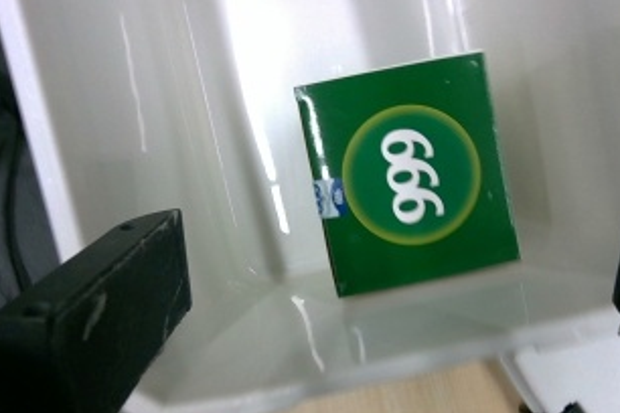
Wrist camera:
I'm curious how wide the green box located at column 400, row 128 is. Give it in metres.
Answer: 0.069 metres
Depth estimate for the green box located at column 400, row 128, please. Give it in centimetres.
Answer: 16.1 centimetres
